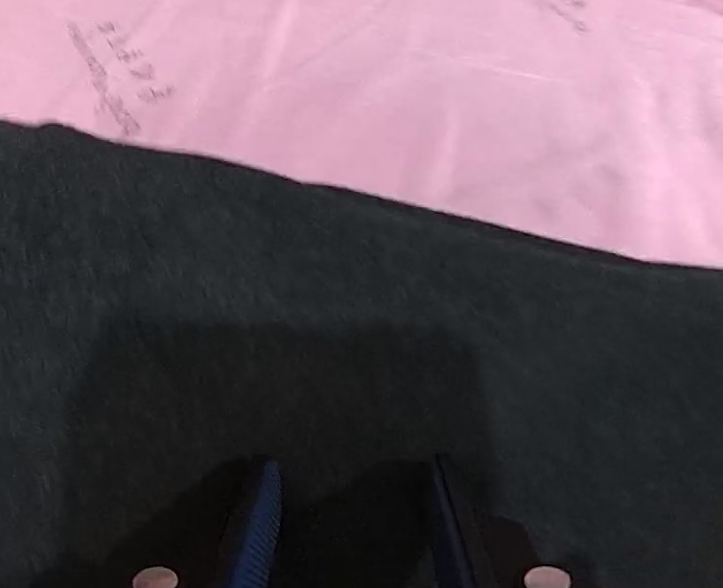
Which is farther away in this picture, the point at (398, 289) or the point at (712, 31)?
Answer: the point at (712, 31)
The point at (609, 522) — depth? (Unit: centimeters)
Answer: 11.2 cm
how far is it the point at (609, 522) to the point at (121, 67)
(Unit: centimeters)
Answer: 23.0 cm
